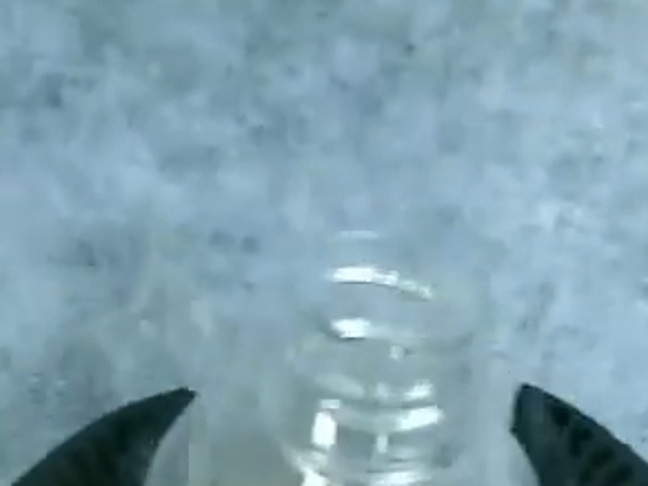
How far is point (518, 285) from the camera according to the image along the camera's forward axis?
0.136 meters

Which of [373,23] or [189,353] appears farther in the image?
[189,353]

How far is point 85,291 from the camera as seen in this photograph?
138 millimetres

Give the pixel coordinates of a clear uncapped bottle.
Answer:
(373, 367)

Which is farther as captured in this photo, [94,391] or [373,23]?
[94,391]

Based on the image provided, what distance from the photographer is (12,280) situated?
5.41 inches

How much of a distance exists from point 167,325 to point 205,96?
1.33 inches

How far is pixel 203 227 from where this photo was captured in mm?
133

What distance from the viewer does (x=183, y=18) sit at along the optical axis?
122 millimetres

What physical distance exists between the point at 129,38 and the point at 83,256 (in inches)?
1.22

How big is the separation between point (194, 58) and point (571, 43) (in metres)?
0.046

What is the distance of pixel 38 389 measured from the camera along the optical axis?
0.145m

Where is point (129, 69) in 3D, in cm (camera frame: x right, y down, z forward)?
(-2.4, -2.2, 12.4)

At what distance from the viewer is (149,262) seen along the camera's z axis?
13.6 cm

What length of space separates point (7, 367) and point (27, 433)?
0.011 m

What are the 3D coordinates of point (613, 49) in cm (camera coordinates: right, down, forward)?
(3.5, -2.4, 12.2)

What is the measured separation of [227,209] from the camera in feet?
0.434
